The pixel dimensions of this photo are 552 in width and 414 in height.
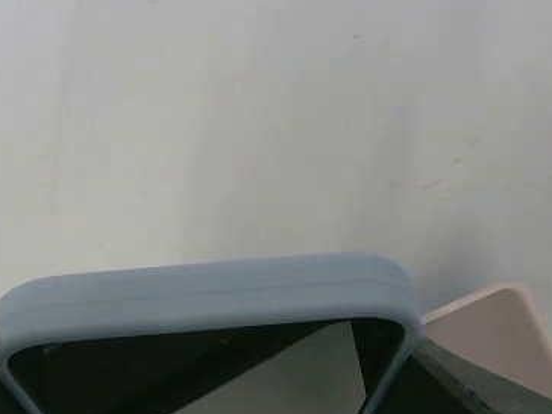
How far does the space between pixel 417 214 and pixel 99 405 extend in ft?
0.975

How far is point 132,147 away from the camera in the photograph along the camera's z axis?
1.496ft

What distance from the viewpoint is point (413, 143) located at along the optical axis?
0.398 m

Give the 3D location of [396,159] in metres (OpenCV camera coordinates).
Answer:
(0.077, -0.029, 0.398)

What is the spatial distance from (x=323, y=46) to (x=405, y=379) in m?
0.352

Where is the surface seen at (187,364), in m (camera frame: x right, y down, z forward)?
(-0.016, 0.029, 0.106)

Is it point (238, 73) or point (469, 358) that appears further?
point (238, 73)

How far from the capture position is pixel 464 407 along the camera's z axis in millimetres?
88

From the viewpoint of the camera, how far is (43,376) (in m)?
0.103

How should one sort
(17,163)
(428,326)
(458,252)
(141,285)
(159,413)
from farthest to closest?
(17,163), (458,252), (428,326), (159,413), (141,285)

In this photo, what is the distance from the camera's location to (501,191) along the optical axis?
1.230 feet

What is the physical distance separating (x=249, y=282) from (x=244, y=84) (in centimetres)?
35.8

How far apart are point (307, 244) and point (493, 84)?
0.506 ft

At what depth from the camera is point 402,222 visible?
386 millimetres

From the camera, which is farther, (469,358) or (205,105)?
(205,105)

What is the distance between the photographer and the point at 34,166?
0.478 meters

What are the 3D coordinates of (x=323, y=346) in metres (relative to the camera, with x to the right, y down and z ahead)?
(0.008, 0.025, 0.107)

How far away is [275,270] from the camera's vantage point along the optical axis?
0.103 meters

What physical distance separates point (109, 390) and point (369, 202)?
0.986ft

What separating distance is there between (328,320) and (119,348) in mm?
36

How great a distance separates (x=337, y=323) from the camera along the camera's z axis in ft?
0.332

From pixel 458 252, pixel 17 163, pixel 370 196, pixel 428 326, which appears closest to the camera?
pixel 428 326

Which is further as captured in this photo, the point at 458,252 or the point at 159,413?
the point at 458,252
